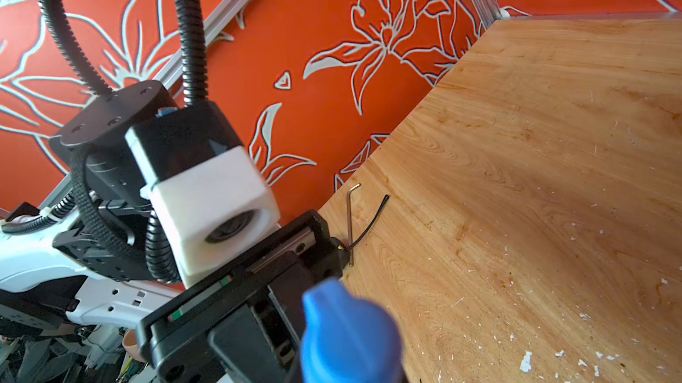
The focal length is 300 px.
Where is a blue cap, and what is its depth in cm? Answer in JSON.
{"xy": [351, 366], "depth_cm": 6.8}
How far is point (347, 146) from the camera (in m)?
0.758
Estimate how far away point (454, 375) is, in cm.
34.6
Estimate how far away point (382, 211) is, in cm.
58.7
